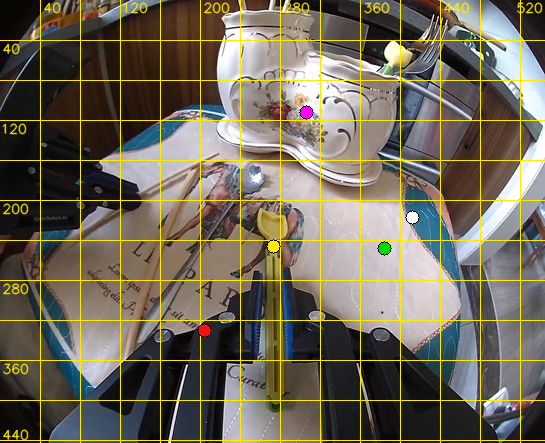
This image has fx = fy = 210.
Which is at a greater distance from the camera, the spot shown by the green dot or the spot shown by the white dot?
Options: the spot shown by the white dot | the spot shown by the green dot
the spot shown by the white dot

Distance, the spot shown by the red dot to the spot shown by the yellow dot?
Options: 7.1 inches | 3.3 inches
3.3 inches

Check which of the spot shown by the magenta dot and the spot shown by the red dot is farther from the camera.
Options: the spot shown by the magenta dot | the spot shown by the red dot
the spot shown by the magenta dot

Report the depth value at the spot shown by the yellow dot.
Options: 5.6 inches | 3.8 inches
5.6 inches

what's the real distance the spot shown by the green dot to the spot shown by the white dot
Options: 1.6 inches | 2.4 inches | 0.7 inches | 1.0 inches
2.4 inches

